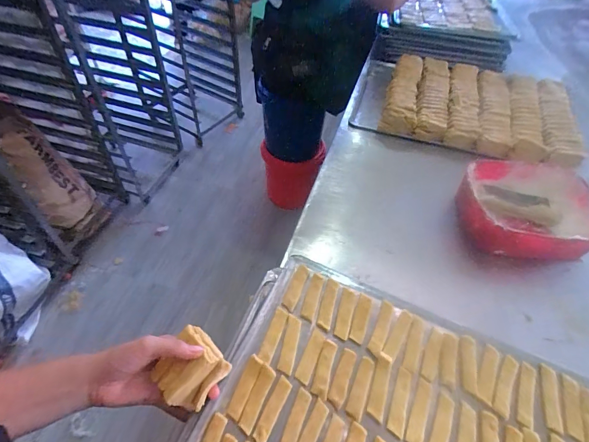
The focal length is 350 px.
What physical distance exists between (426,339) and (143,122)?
173.8cm

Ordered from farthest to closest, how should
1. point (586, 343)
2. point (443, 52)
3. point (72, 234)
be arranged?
1. point (72, 234)
2. point (443, 52)
3. point (586, 343)

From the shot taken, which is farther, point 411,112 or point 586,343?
point 411,112

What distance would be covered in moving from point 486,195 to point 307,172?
1.073 m

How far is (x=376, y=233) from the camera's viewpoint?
59.1 cm

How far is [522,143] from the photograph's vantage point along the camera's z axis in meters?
0.690

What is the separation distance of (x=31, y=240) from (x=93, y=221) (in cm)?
32.3

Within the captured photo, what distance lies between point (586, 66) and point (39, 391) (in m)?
1.418

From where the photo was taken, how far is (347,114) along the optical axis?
0.799 metres

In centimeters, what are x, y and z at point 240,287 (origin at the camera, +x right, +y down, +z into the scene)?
(-24.8, 30.3, 159.5)

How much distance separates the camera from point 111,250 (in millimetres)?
1511

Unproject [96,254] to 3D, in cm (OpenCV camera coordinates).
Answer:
(-84.5, 14.2, 147.2)

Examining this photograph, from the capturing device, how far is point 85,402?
13.40 inches

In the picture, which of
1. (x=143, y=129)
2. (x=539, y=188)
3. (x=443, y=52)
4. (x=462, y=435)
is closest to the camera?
(x=462, y=435)

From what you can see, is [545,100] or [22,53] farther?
[22,53]

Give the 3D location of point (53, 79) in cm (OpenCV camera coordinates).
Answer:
(-83.1, -49.0, 116.4)

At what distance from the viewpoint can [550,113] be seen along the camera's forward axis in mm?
758

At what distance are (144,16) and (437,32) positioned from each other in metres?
1.145

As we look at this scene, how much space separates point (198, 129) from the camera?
1939mm

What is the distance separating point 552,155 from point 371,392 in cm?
60.5

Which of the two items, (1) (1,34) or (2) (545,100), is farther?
(1) (1,34)

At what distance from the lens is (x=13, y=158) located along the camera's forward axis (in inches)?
46.80

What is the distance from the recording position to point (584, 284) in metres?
0.528
